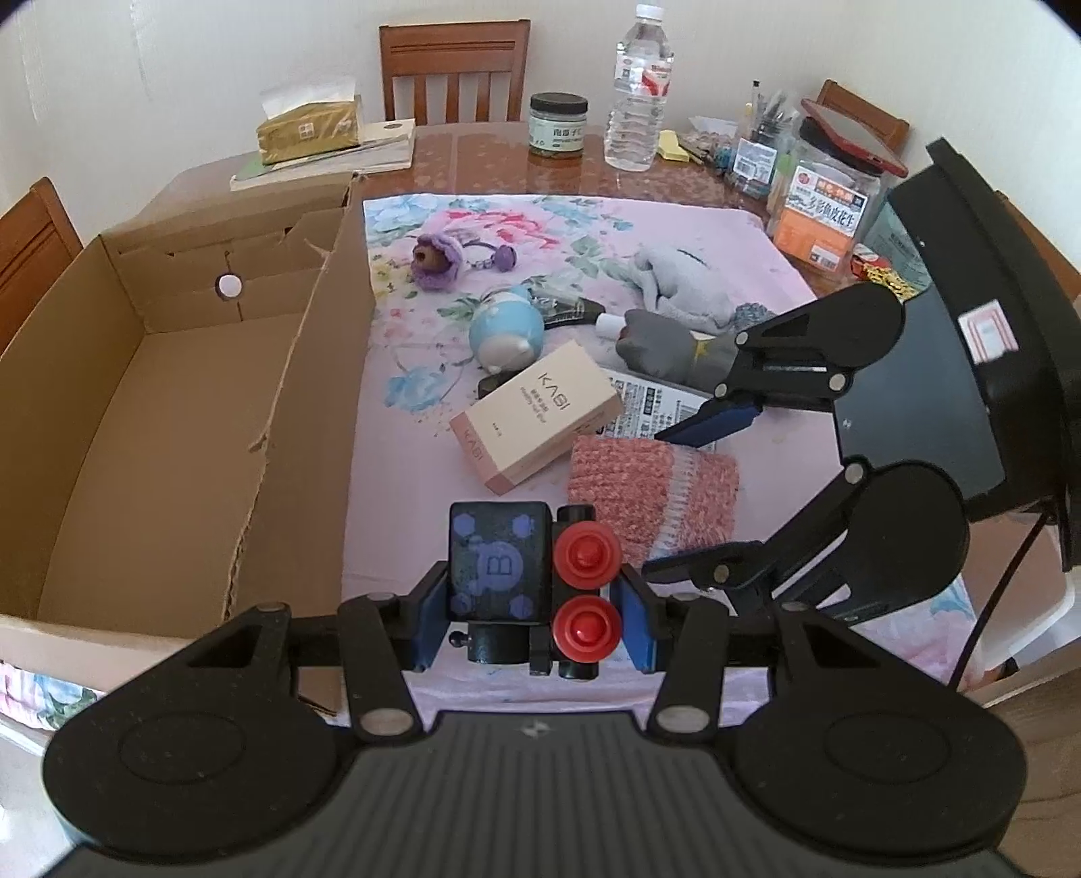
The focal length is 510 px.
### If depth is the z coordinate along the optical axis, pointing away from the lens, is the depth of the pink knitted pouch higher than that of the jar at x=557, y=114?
no

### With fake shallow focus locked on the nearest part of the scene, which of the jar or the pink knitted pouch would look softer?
the jar

